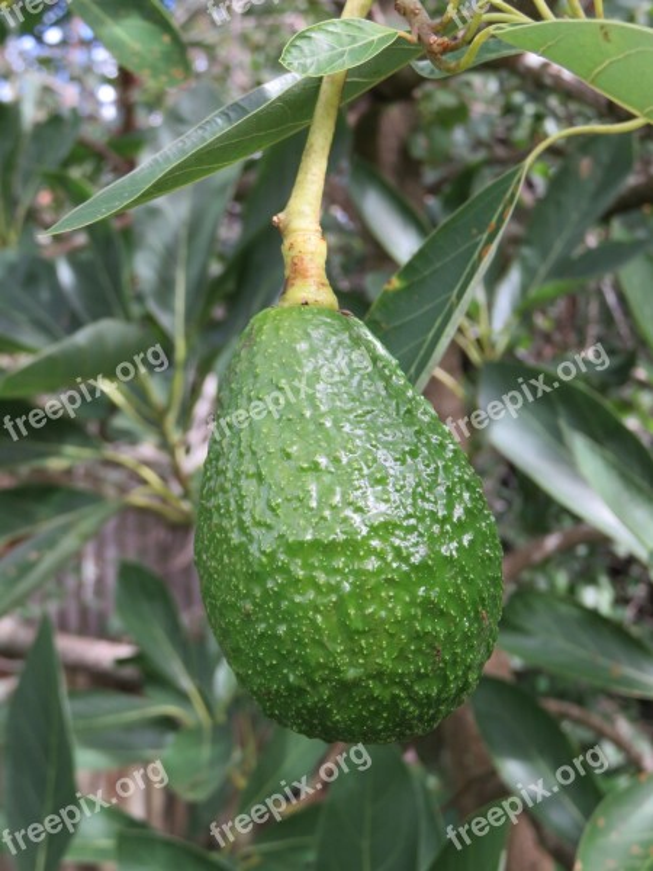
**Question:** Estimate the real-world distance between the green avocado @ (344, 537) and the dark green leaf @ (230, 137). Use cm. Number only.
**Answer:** 10.2

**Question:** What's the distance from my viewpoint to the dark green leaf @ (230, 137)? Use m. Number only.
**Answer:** 0.387

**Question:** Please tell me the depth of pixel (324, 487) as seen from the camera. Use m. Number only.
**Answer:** 0.385

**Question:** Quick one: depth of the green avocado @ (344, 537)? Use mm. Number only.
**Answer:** 382

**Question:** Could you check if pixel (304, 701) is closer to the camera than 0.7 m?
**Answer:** yes

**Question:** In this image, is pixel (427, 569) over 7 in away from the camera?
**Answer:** yes

